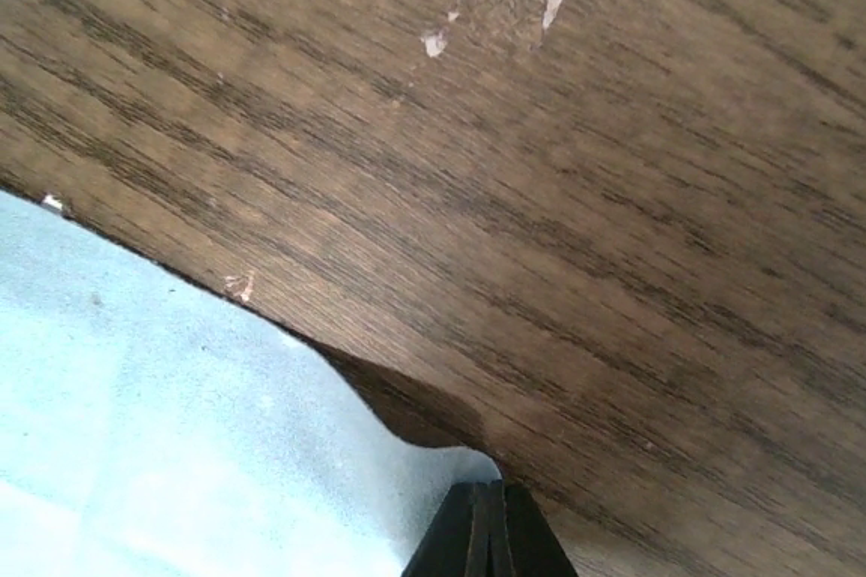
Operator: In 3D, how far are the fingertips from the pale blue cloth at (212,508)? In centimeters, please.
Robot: about 4.8 centimeters
